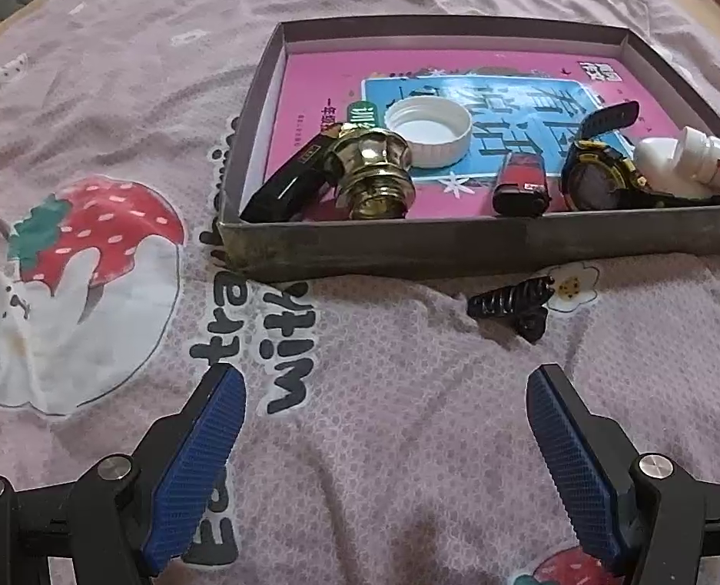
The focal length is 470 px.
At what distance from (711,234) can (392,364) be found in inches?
7.20

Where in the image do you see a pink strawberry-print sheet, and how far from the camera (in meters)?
(75, 150), 0.275 meters

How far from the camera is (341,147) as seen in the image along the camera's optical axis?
21.1cm

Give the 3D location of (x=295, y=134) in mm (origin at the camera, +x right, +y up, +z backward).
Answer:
(-40, 95, -274)

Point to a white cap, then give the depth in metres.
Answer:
(427, 131), 0.252 metres

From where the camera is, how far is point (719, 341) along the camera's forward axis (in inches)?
7.26

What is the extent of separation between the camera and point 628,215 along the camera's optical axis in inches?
7.29

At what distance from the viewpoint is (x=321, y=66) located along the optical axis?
0.32m

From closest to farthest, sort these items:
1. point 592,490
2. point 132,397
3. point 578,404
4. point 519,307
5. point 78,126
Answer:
point 592,490
point 578,404
point 132,397
point 519,307
point 78,126

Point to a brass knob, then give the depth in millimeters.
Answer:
(371, 173), 203 millimeters

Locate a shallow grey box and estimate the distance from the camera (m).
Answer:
[498, 246], 0.199 m

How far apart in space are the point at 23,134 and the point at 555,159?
37.7 cm

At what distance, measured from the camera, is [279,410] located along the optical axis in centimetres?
17.4

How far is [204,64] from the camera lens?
33.2cm

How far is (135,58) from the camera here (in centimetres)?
34.3

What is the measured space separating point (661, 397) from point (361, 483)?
129 mm

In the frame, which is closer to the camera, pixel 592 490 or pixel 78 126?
pixel 592 490

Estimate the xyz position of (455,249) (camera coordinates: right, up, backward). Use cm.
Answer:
(4.1, 1.8, -20.0)

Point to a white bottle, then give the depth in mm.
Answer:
(701, 161), 193 mm

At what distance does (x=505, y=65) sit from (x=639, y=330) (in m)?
0.23

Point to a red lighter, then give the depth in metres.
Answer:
[519,184], 0.186 metres

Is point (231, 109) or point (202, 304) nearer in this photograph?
point (202, 304)

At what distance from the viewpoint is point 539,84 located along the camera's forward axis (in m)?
0.30
